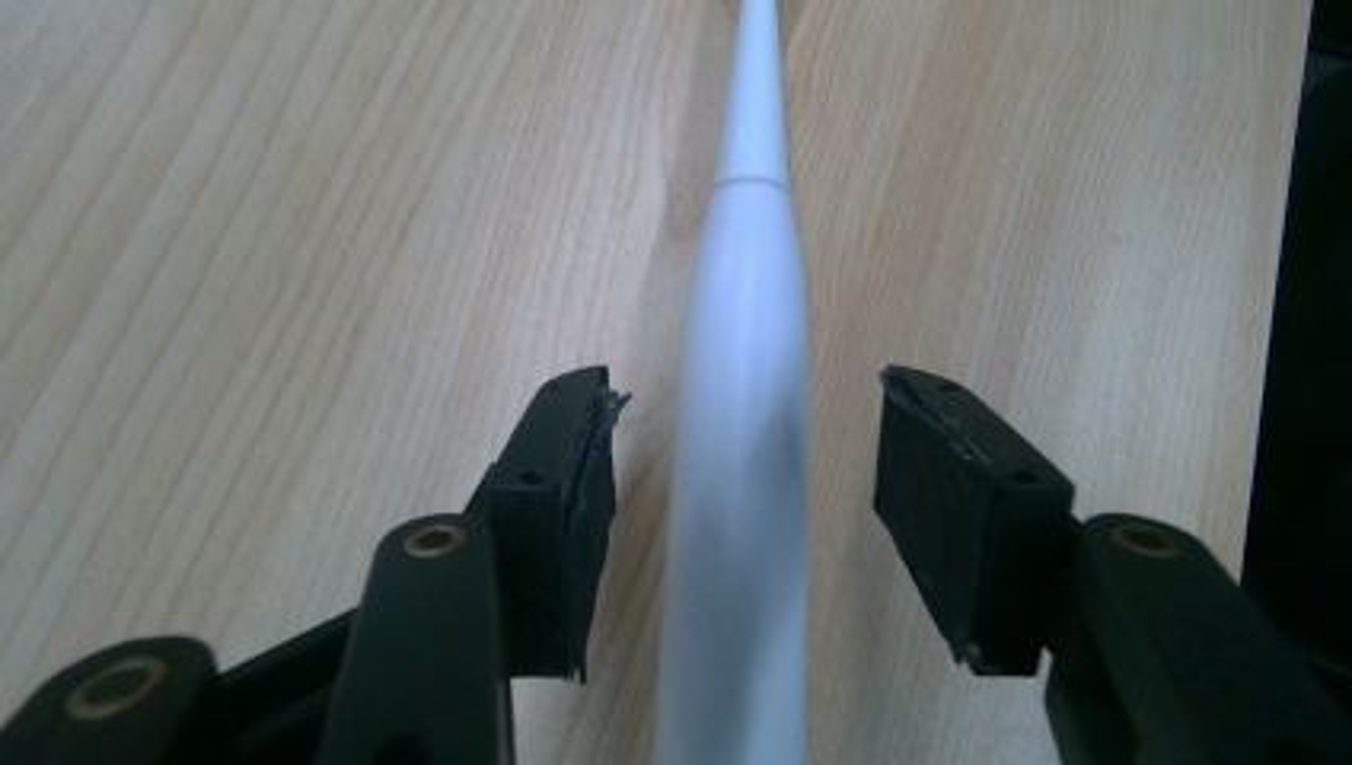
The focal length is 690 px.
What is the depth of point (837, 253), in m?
0.150
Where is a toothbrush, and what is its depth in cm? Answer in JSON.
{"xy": [734, 613], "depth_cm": 10.7}
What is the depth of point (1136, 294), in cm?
15.0
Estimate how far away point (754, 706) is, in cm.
10.2
